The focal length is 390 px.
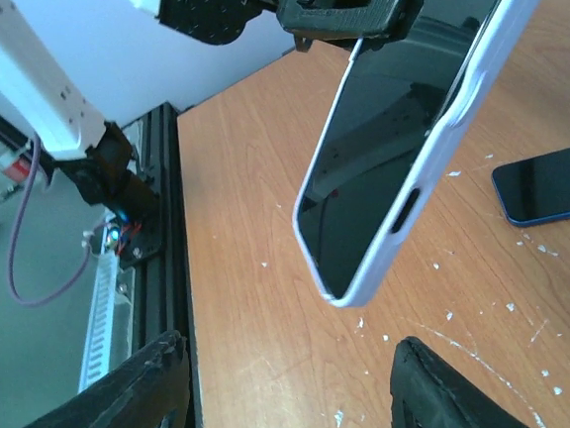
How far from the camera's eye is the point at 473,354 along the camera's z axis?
0.295 meters

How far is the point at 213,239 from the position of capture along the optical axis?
0.495 metres

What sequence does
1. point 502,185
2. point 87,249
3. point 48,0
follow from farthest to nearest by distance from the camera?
1. point 48,0
2. point 87,249
3. point 502,185

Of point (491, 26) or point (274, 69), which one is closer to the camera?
point (491, 26)

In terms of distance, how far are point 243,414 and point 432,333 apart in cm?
18.0

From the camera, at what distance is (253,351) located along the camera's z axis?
0.376 meters

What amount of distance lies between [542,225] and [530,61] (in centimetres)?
22.8

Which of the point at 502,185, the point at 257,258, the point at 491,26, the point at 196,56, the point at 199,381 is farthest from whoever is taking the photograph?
the point at 196,56

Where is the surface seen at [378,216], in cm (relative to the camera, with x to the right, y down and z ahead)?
(3.5, 0.1, 14.5)

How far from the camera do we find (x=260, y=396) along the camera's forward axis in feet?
1.136

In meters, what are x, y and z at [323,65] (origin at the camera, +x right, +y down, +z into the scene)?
(0.062, -0.241, 0.630)

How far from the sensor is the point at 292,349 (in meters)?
0.361

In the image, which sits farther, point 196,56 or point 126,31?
point 196,56

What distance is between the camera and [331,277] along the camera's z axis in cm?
16.8

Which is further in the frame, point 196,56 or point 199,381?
point 196,56

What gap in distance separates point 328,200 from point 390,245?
47mm

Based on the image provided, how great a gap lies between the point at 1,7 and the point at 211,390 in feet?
1.335

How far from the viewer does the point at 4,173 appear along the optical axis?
0.807 m

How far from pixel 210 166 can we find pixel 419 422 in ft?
1.796

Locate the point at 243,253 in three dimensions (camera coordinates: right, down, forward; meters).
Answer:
(-0.049, 0.046, 0.459)

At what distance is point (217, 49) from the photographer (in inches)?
29.19

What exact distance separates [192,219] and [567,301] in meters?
0.428

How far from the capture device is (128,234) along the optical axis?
55.6 cm
